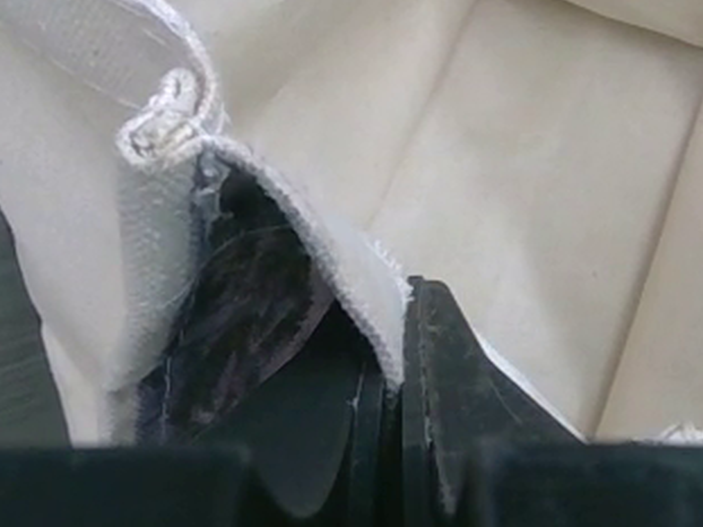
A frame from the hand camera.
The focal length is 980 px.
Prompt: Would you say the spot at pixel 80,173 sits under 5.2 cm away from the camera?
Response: No.

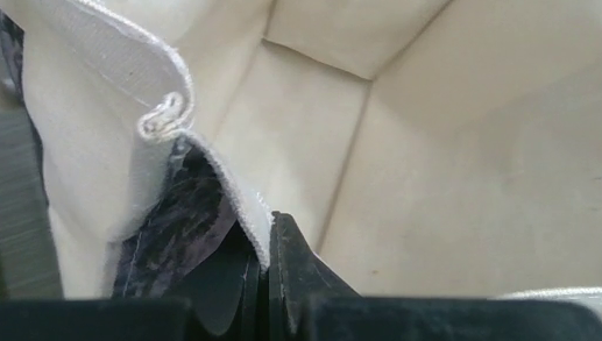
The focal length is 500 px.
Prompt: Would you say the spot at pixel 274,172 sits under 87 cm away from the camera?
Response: Yes.

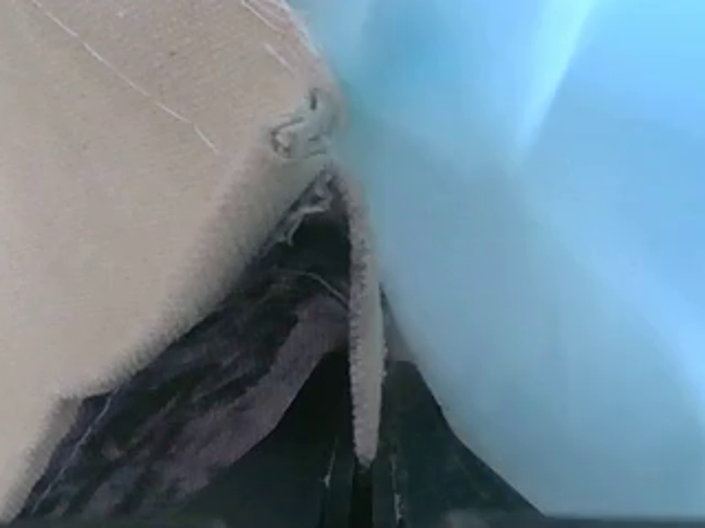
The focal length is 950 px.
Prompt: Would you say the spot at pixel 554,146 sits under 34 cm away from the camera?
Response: Yes.

